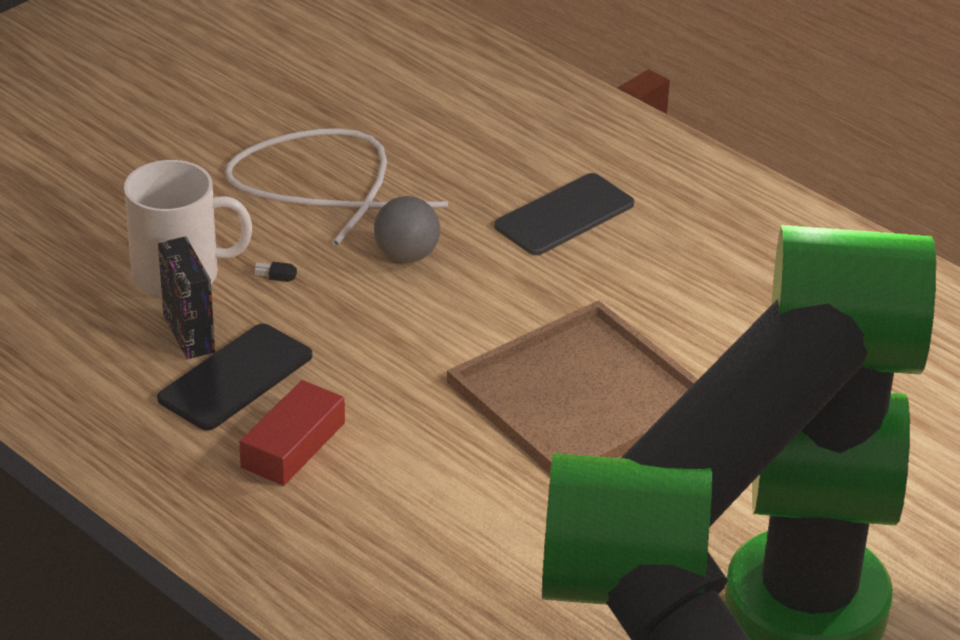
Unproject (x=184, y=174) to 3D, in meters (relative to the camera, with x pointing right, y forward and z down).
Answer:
(-0.291, 2.361, -0.143)

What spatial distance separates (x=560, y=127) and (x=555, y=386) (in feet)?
1.441

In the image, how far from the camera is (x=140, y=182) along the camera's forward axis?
92.56 inches

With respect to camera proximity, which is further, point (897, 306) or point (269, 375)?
point (269, 375)

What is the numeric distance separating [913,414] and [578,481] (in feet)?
2.090

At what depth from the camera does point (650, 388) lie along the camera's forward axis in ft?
7.416

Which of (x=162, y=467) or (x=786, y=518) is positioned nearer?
(x=786, y=518)

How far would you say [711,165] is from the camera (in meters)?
2.554

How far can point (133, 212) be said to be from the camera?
7.572ft

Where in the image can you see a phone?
(564, 214)

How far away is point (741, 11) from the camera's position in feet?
14.724

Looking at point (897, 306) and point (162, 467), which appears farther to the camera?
point (162, 467)

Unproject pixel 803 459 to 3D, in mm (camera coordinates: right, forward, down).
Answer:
(254, 1882, 110)

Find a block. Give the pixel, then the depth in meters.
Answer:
[292, 432], 2.154 meters

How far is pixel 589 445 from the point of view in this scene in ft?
7.203

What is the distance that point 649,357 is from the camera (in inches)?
90.34

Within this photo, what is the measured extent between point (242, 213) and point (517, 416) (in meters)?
0.348

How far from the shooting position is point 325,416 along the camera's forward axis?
217.4 centimetres

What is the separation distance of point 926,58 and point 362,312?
2.281 m
